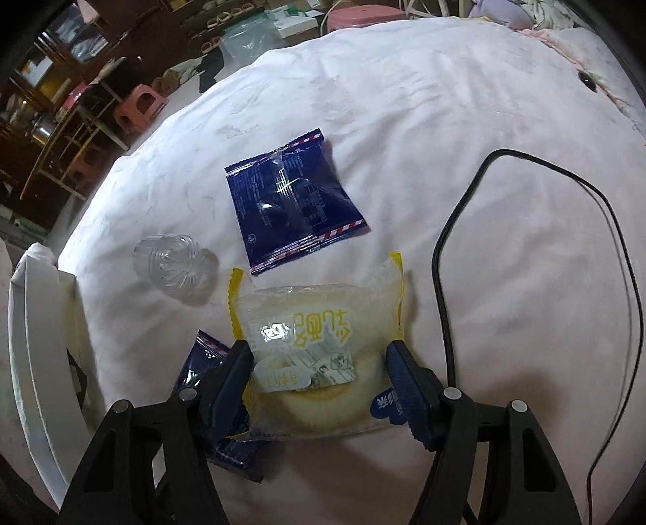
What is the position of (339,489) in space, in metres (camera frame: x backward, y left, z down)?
(-0.107, -0.012, 0.119)

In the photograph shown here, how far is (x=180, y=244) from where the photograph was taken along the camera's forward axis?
14.2 centimetres

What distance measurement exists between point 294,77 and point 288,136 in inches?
4.29

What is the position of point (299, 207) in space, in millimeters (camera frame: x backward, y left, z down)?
(-147, 12, -46)

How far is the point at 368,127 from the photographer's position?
15.7 centimetres

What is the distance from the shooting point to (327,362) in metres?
0.103

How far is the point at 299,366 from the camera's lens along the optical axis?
0.102 meters

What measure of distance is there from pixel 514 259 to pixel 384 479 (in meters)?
0.148

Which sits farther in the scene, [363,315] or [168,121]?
[168,121]

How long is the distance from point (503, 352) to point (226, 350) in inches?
6.35

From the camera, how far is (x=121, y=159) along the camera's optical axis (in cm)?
28.8

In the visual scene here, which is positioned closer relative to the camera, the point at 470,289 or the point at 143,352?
the point at 470,289

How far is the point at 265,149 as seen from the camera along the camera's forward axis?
0.570 feet

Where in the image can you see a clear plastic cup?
(174,271)

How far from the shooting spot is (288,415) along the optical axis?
3.96 inches

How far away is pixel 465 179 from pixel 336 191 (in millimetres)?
87

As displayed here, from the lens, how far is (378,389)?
0.337 feet

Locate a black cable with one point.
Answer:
(436, 262)

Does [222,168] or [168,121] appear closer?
[222,168]
